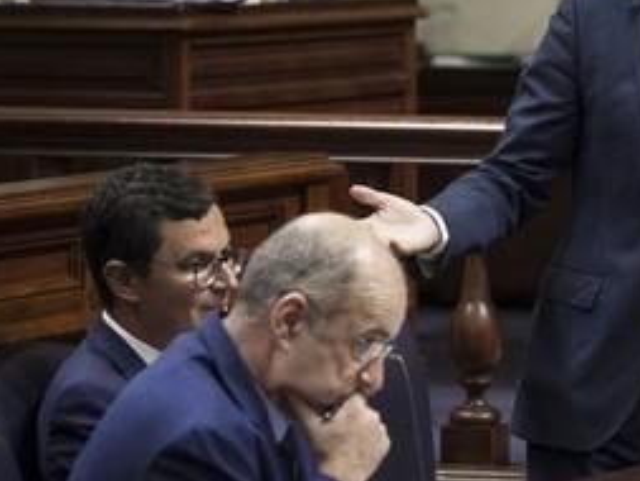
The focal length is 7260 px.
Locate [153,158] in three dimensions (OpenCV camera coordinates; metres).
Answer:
(-0.29, -0.14, 12.44)

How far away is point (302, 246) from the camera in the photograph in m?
8.19

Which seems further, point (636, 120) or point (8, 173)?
point (8, 173)

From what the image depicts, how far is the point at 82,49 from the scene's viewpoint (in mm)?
14083

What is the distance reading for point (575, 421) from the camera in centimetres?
929

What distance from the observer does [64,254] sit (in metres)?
10.2

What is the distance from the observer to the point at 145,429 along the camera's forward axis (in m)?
7.96

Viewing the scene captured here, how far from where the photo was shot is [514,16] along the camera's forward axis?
20392 mm

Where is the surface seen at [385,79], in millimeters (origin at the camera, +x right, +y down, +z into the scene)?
(140, -342, 15475)

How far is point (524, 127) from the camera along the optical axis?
9.34 m

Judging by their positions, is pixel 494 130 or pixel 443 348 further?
pixel 443 348

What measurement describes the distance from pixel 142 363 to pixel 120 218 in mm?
183

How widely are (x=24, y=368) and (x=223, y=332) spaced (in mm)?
1272

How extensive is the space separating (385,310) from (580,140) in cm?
119

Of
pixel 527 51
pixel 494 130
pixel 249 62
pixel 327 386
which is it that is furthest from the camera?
pixel 527 51

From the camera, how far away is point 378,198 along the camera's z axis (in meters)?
8.97

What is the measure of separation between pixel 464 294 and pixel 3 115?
854mm

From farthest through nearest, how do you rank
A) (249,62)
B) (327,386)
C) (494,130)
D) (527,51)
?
(527,51) > (249,62) > (494,130) > (327,386)

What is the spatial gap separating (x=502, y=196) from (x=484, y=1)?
11.2m

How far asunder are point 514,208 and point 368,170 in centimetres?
326

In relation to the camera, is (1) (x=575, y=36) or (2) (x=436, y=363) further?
(2) (x=436, y=363)

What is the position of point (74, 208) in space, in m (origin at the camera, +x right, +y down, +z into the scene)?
(-0.34, -0.04, 10.21)

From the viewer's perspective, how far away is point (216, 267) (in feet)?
30.2
